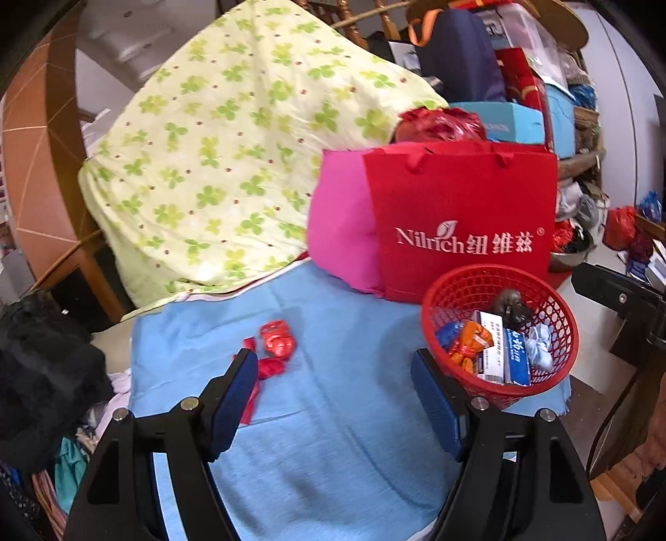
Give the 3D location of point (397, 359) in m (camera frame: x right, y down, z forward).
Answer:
(0.116, 0.131, 0.432)

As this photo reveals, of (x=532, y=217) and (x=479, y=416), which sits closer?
(x=479, y=416)

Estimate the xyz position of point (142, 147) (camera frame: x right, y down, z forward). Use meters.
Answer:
(-0.810, -0.586, 0.740)

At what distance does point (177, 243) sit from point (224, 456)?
81.9cm

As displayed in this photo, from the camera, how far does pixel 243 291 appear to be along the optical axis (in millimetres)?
838

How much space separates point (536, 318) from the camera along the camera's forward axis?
0.319 m

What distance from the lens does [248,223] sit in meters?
0.973

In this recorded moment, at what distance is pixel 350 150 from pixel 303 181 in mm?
251

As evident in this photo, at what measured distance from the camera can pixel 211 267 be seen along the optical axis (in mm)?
881

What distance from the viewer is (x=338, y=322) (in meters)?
0.558

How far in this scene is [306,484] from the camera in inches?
10.94

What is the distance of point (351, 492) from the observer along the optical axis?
10.11 inches

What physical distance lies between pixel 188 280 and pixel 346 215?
2.273 ft

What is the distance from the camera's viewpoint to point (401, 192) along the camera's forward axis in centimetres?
38.7

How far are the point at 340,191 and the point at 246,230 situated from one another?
508mm

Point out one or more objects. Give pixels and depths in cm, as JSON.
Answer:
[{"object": "blue cloth", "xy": [333, 416], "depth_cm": 36.6}]

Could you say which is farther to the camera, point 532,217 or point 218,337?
point 218,337

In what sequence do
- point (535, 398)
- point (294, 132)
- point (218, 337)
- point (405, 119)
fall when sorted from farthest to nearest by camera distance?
point (294, 132)
point (218, 337)
point (405, 119)
point (535, 398)
